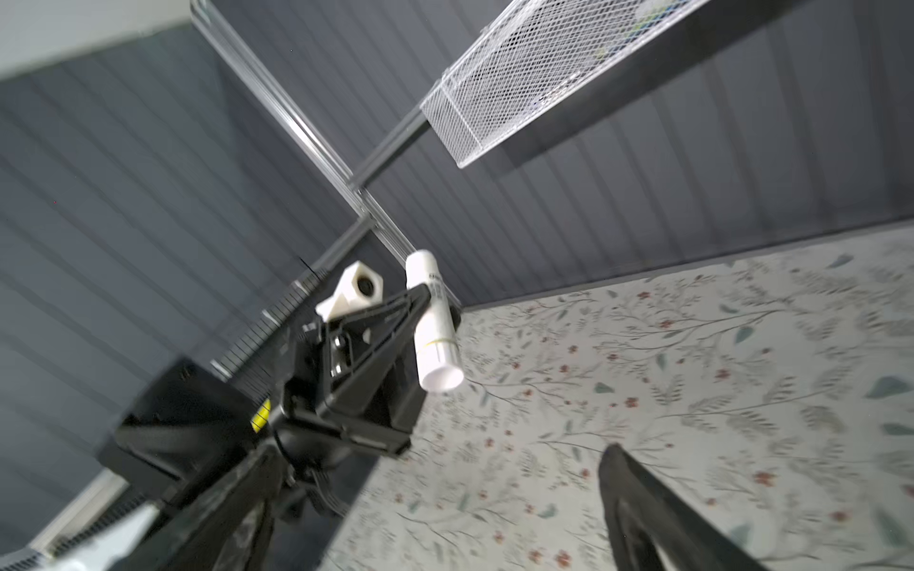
**fingertips to the white tube under 200 mm? (Y/N)**
Y.

